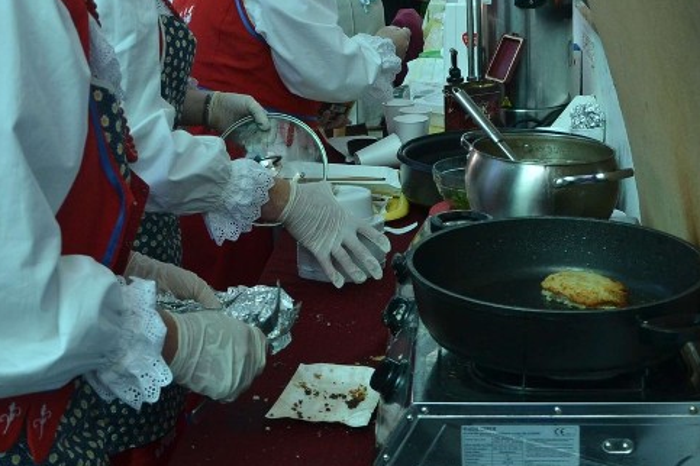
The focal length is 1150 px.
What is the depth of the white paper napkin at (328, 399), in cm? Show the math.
Edge pixels: (282, 390), (378, 400)
Physical size ~ 14.8 cm
Size in pixels = sqrt((378 - 282)**2 + (400 - 390)**2) = 97 px
Distance = focal length * physical size / size in pixels = 1150 * 14.8 / 97 = 175.5 cm
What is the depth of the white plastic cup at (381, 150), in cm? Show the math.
Edge pixels: (356, 151), (398, 151)
Physical size ~ 11.9 cm
Size in pixels = 398 - 356 = 42 px
Distance = focal length * physical size / size in pixels = 1150 * 11.9 / 42 = 325.8 cm
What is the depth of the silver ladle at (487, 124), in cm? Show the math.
Edge pixels: (452, 86), (518, 160)
Physical size ~ 19.6 cm
Size in pixels = sqrt((518 - 452)**2 + (160 - 86)**2) = 99 px
Distance = focal length * physical size / size in pixels = 1150 * 19.6 / 99 = 227.7 cm
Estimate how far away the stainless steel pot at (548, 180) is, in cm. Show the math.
Edge pixels: (465, 173), (632, 176)
Physical size ~ 28.9 cm
Size in pixels = sqrt((632 - 465)**2 + (176 - 173)**2) = 167 px
Distance = focal length * physical size / size in pixels = 1150 * 28.9 / 167 = 199.0 cm
